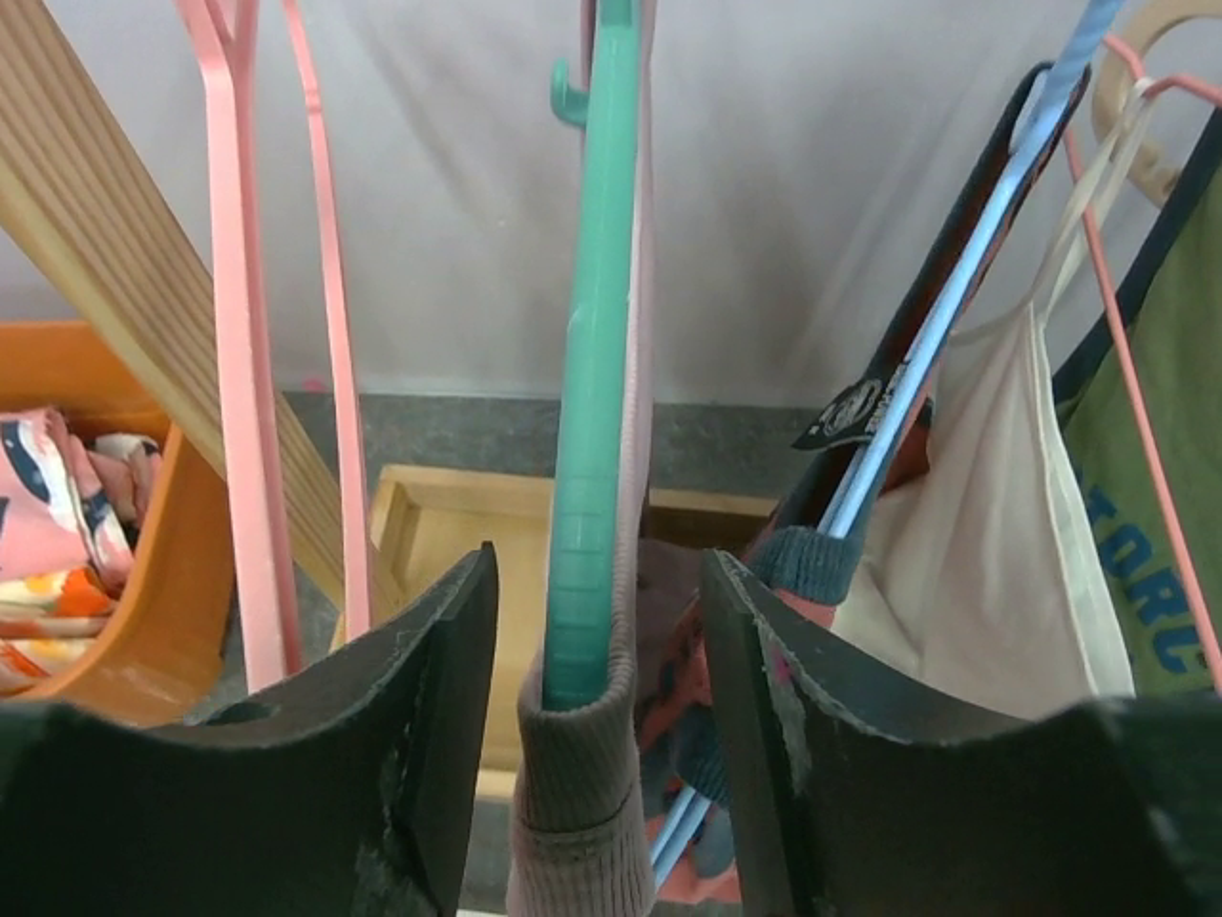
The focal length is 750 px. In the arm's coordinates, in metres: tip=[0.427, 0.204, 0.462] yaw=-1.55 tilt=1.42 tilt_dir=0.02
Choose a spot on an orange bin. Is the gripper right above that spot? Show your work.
Orange bin: pixel (149, 667)
Spot straight below the gripper: (598, 564)
Error right in the picture: about -0.287 m
Error up in the picture: about 0.079 m (as if seen from straight overhead; perspective puts the point's pixel below the landing spot)
Picture right, in the arm's axes = (cos(yaw), sin(yaw)) = (cos(-1.55), sin(-1.55)) = (0.021, -1.000)
Picture up, in the arm's axes = (-sin(yaw), cos(yaw)) = (1.000, 0.021)
Move = error right * picture right + error up * picture up = -0.287 * (0.021, -1.000) + 0.079 * (1.000, 0.021) = (0.073, 0.289) m
Goal = tip + move = (0.427, 0.204) + (0.073, 0.289) = (0.500, 0.493) m
Length of the move = sqrt(0.073^2 + 0.289^2) = 0.298 m
Lined up (within 0.02 m)? 0.298 >= 0.02, so no
